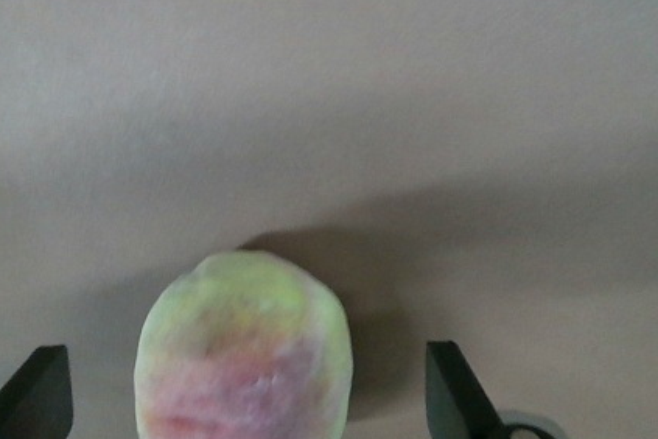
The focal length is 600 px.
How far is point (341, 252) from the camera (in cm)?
21.9
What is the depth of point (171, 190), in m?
0.234
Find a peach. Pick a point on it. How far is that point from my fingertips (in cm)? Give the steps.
Where the fingertips would meet: at (248, 354), depth ≈ 16.4 cm
Peach: at (245, 365), depth ≈ 17.5 cm
Forward = object depth − fingertip depth = 17.5 − 16.4 = 1.1 cm
Right of the fingertips ≈ -0.2 cm
Down from the fingertips ≈ 0.7 cm
Total distance = √(forward² + right² + down²) = √(1.1² + (-0.2)² + 0.7²) = 1.3 cm
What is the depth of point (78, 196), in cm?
24.5
